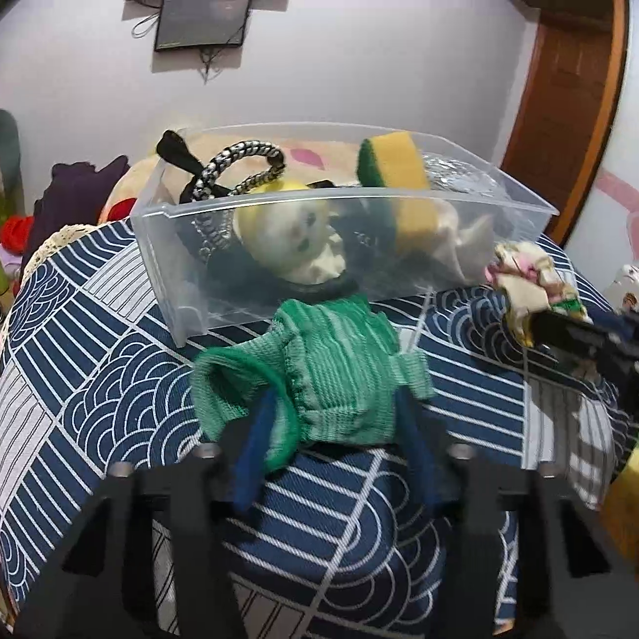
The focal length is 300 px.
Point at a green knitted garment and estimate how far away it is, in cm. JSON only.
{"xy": [334, 364], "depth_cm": 11.3}
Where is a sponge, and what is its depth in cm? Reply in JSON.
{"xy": [389, 160], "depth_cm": 15.2}
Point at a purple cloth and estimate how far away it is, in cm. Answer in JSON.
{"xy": [91, 187], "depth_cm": 44.8}
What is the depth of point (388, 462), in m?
0.116
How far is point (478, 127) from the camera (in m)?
1.660
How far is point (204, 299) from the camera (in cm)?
13.1
